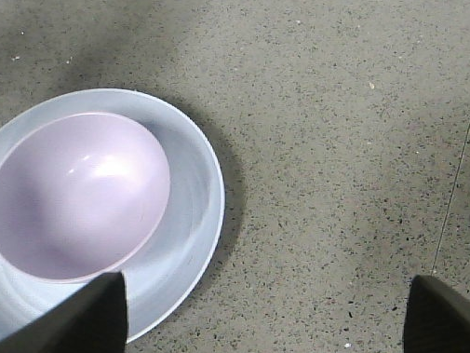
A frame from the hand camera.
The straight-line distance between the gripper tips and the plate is 0.26 m.
